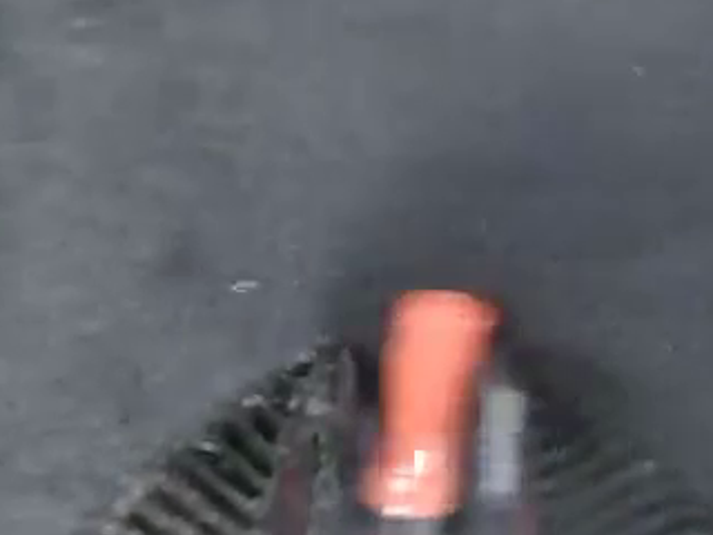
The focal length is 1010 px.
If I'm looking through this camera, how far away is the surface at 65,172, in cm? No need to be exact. 12 centimetres
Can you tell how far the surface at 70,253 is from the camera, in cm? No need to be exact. 12 centimetres
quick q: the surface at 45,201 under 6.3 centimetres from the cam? no
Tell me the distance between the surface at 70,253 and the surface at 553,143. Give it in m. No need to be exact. 0.06 metres
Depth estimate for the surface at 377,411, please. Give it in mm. 121 millimetres
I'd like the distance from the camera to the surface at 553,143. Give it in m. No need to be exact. 0.11 metres
